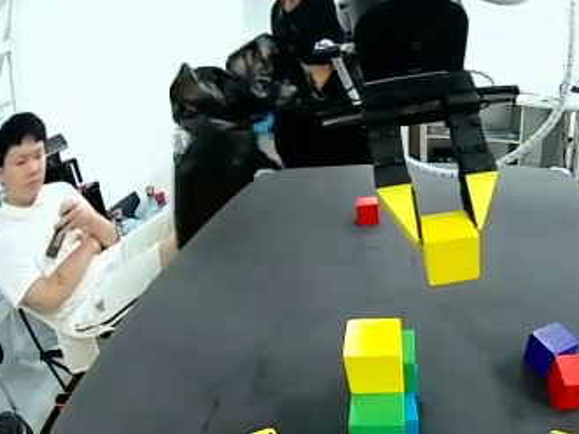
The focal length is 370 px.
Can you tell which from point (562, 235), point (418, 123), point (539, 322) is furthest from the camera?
point (562, 235)

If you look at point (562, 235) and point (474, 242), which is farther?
point (562, 235)

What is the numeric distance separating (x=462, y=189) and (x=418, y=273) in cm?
19.2

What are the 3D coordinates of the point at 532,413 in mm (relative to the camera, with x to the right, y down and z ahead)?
(166, 136, 189)

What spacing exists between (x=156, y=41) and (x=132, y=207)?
1.349 m

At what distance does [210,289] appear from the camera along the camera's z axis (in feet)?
1.432

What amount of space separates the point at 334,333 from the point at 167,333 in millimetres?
188

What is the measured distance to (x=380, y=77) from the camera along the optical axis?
0.233 metres

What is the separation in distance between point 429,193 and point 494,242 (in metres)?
0.191

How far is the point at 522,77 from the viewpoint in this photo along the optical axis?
7.960 feet

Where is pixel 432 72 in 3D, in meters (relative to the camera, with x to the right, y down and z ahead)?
(0.087, -0.102, 0.224)

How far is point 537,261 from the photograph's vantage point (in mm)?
357

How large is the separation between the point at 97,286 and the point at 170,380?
93.0 cm

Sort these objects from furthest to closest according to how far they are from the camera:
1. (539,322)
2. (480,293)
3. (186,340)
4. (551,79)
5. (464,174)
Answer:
(551,79) → (186,340) → (480,293) → (539,322) → (464,174)

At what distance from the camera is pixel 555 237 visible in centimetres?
40.2

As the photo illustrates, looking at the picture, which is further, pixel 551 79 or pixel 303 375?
pixel 551 79

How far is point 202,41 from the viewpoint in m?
3.063

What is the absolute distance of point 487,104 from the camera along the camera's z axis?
218 millimetres

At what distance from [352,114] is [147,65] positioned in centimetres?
286.9

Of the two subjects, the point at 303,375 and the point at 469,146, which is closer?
the point at 469,146

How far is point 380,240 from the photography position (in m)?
0.465

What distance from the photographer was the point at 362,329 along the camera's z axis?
19.2 cm

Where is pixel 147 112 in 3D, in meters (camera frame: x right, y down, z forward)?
(-1.123, -0.822, 2.621)
